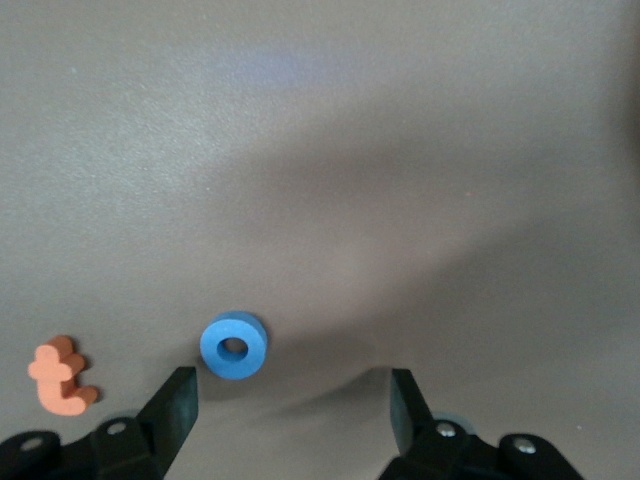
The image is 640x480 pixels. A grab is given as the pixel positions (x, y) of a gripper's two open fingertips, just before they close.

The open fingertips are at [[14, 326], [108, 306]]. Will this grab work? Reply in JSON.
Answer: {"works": false, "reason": "slips"}

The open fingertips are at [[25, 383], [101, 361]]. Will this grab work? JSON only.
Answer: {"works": true}

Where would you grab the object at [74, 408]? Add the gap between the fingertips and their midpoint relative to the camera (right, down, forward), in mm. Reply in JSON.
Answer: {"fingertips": [[18, 382], [110, 365]], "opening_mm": 38, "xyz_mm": [-102, 52, 152]}

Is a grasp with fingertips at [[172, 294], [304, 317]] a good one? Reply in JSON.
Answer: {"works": false, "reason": "slips"}

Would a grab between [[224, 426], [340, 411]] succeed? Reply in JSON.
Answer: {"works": false, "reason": "misses"}

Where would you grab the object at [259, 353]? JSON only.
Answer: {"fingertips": [[179, 316], [292, 364]]}

